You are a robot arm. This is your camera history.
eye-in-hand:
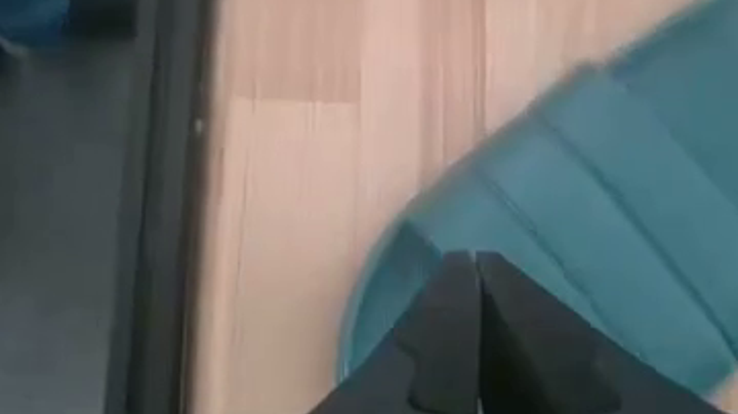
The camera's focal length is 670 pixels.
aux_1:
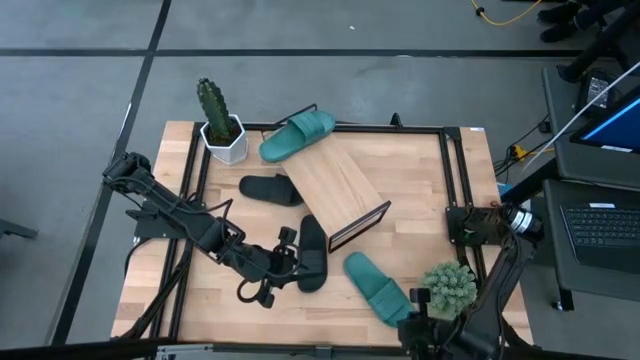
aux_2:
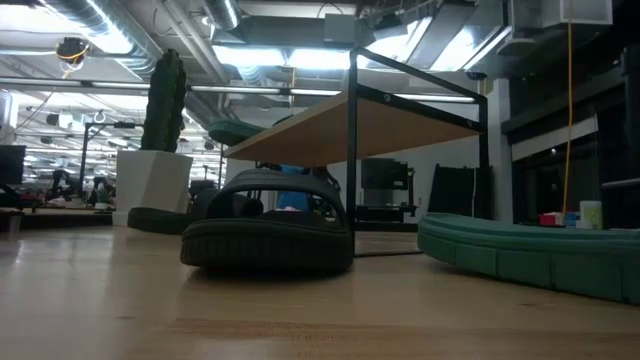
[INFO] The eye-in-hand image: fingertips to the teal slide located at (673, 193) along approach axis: 7.1 cm
